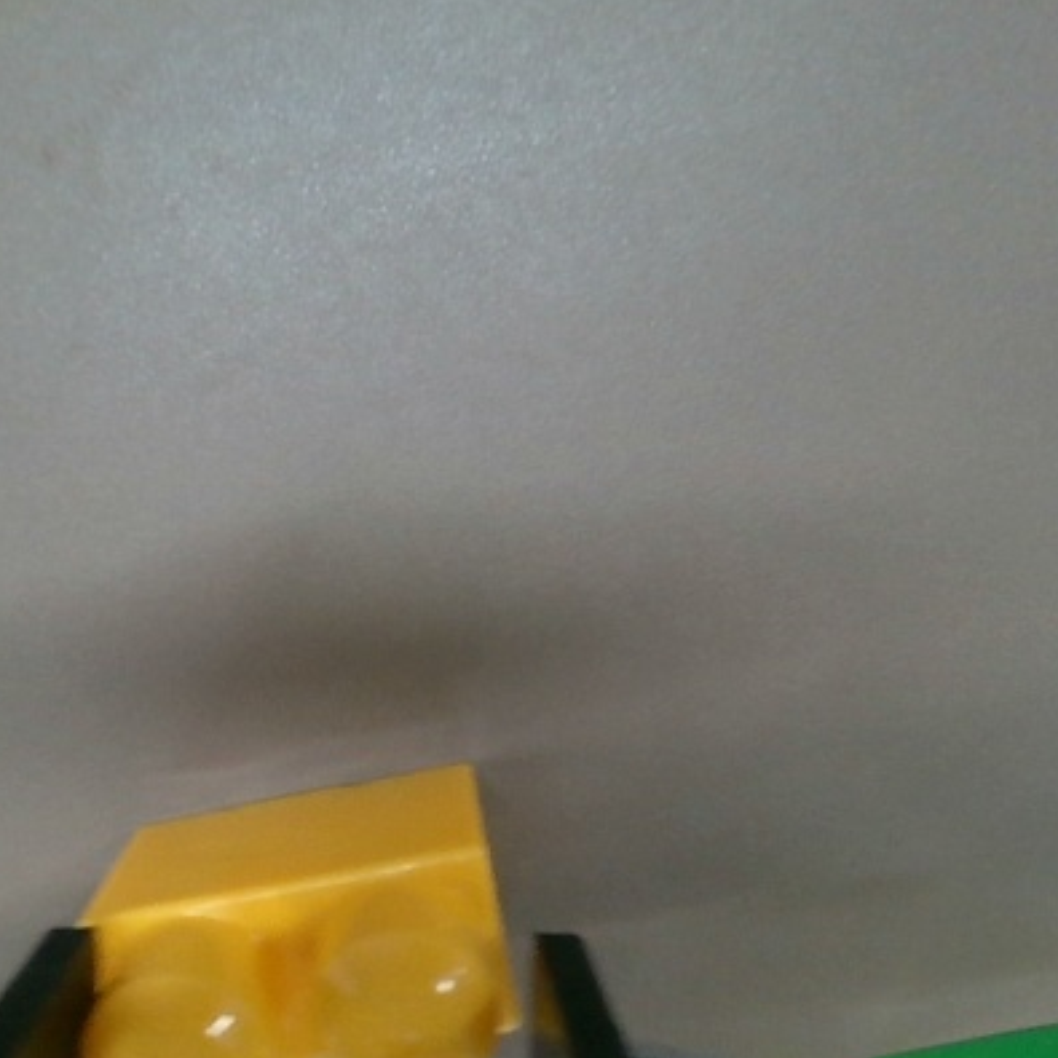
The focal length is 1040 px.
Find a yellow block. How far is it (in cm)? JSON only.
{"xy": [314, 928], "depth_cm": 14.8}
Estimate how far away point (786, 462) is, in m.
0.177
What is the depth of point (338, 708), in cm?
18.6
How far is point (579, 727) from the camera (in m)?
0.186
